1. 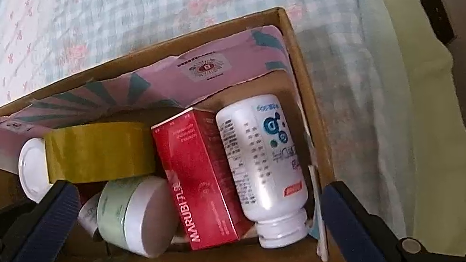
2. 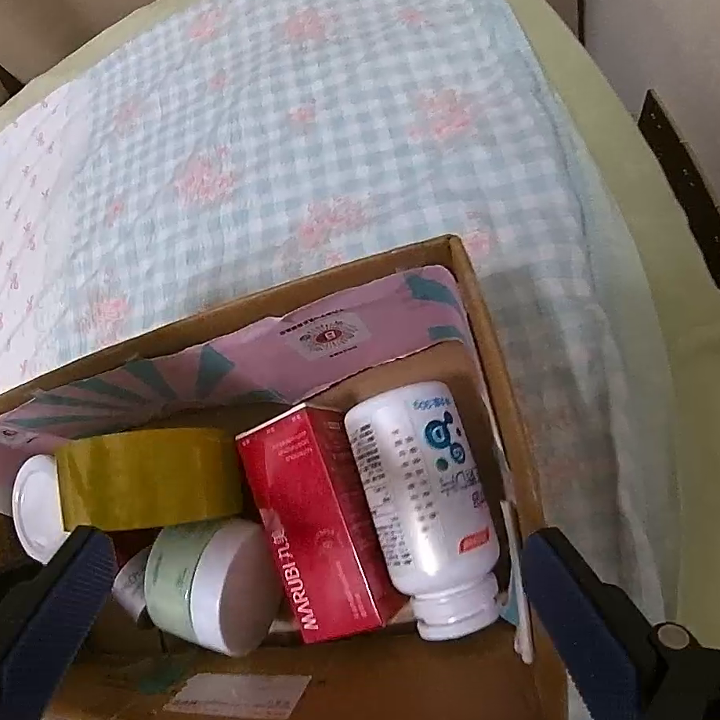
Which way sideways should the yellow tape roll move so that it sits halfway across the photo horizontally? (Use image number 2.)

right

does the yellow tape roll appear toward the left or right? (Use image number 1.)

left

